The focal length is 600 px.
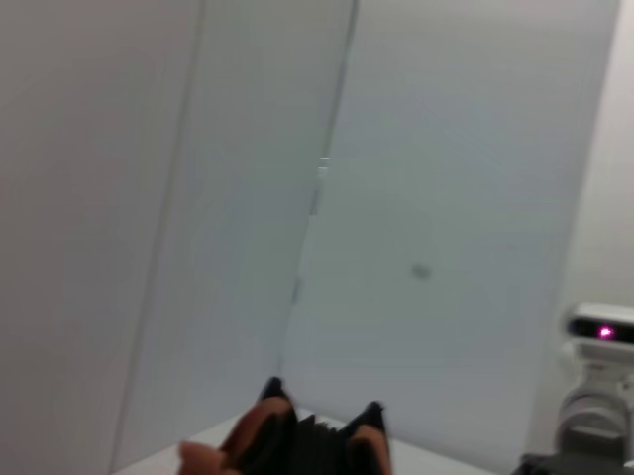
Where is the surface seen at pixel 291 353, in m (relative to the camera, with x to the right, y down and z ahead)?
(-0.030, 0.185, 0.979)

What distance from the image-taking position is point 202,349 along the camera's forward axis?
29.93 inches

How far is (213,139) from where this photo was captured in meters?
0.690

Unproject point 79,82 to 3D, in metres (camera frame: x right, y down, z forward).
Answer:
(-0.194, -0.133, 0.513)

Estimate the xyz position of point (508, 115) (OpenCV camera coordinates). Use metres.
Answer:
(0.290, -0.183, 0.890)

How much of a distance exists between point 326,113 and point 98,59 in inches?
18.32

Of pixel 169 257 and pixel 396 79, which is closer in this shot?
pixel 169 257

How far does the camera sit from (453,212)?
0.915 metres

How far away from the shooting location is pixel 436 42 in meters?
0.913

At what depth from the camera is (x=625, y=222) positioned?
89.3 centimetres

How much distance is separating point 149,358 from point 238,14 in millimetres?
398

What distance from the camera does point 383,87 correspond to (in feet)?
3.066

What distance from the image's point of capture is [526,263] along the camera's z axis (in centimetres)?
89.4

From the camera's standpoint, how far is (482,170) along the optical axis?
0.902 metres

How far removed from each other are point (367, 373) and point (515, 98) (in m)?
0.472

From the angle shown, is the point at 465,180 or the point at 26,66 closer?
the point at 26,66

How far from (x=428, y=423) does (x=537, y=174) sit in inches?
16.07

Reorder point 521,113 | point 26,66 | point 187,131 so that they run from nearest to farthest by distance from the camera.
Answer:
point 26,66 < point 187,131 < point 521,113

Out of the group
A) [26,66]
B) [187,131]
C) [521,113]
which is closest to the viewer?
[26,66]

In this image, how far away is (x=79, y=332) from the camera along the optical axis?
567mm

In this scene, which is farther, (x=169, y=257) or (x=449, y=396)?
(x=449, y=396)

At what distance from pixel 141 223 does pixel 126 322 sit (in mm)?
103

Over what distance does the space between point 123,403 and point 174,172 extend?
251 millimetres
